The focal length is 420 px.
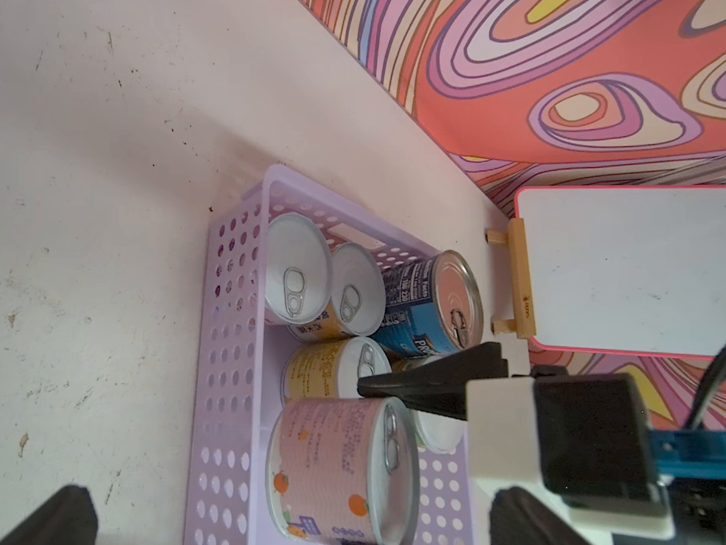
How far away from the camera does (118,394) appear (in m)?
0.237

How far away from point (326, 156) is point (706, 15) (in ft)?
1.623

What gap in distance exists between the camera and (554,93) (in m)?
0.688

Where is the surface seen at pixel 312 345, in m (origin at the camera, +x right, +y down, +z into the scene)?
(-0.047, 0.059, 0.363)

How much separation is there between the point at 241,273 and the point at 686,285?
0.739m

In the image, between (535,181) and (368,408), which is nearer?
(368,408)

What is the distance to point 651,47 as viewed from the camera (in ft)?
2.052

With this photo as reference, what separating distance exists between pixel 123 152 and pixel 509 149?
676mm

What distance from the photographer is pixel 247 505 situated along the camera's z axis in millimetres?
221

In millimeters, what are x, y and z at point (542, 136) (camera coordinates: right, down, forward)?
(289, -212, 765)

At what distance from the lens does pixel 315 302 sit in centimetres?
30.8

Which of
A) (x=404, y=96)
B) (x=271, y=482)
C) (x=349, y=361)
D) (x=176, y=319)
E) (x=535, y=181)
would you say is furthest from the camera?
(x=535, y=181)

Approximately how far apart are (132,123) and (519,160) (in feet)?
2.296

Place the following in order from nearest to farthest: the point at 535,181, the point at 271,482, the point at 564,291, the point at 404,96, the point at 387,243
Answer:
the point at 271,482 < the point at 387,243 < the point at 404,96 < the point at 564,291 < the point at 535,181

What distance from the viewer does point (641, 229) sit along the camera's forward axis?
30.76 inches

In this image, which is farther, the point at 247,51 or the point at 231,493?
the point at 247,51

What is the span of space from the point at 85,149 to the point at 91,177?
18 millimetres

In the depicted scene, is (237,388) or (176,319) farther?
(176,319)

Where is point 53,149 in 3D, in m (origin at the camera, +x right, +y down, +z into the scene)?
(-0.195, -0.073, 0.234)

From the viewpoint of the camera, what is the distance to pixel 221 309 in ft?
0.896

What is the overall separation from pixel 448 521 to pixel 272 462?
0.242 meters

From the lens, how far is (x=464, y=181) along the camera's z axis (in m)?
0.766

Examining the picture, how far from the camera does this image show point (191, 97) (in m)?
0.329
